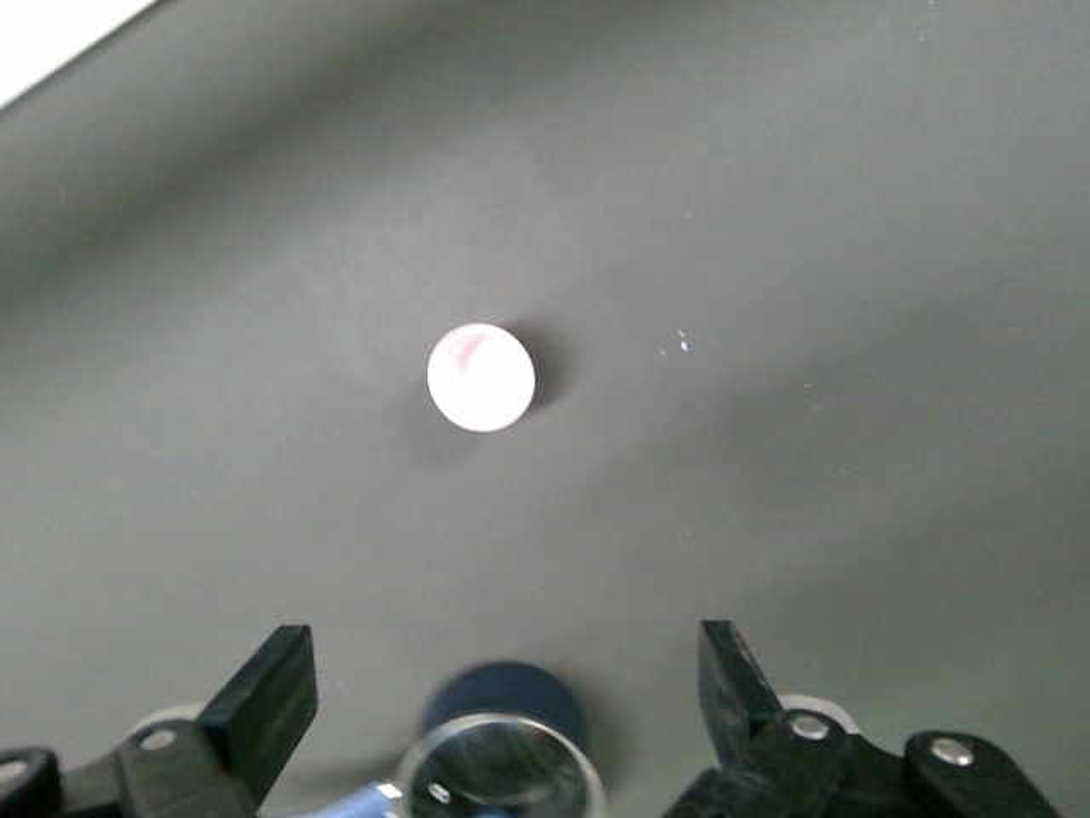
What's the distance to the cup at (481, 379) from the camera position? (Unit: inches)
21.1
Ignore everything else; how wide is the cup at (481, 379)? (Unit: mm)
87
